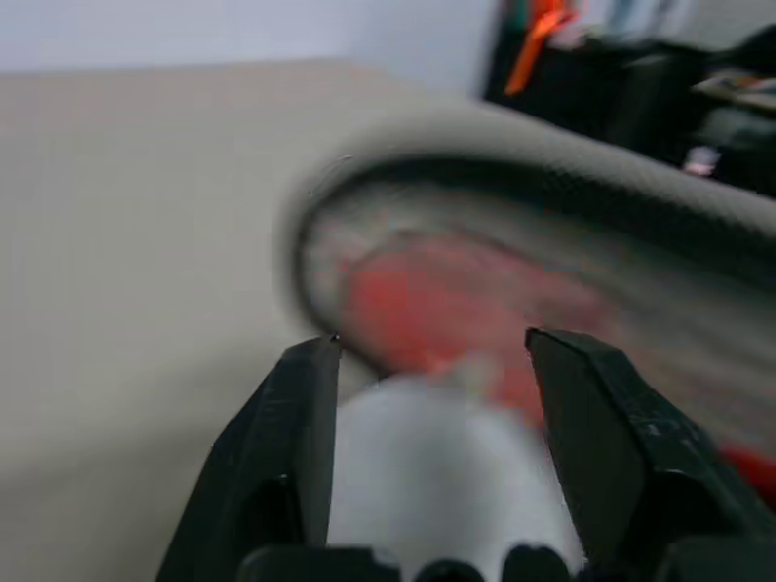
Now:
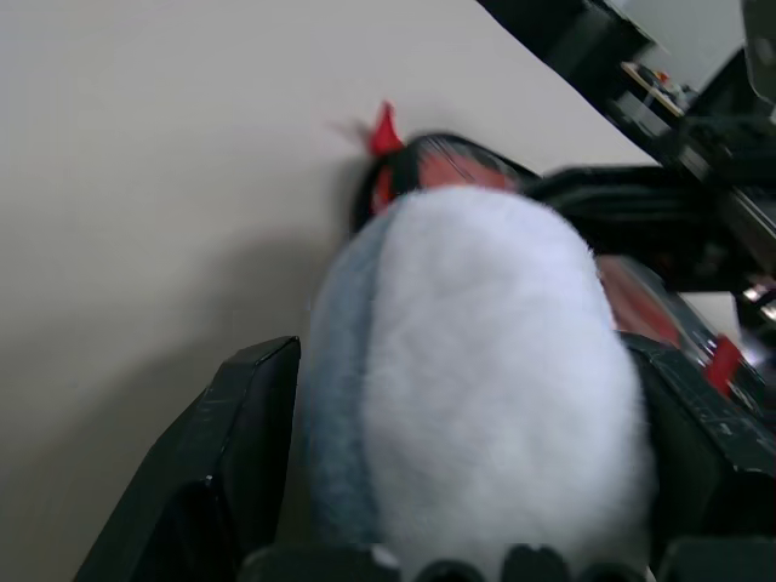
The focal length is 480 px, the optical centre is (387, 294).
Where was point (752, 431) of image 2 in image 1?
on the gripper
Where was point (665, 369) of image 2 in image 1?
on the gripper
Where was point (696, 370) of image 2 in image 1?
on the gripper
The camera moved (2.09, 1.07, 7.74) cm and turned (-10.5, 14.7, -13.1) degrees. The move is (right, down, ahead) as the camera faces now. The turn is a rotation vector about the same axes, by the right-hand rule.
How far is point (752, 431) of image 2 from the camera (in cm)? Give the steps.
Match in image 1: it moves with the camera, so can't triangulate
Depth by eye ≈ 6.5 cm
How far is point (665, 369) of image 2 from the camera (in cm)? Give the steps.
Match in image 1: it moves with the camera, so can't triangulate
Depth by eye ≈ 7.6 cm
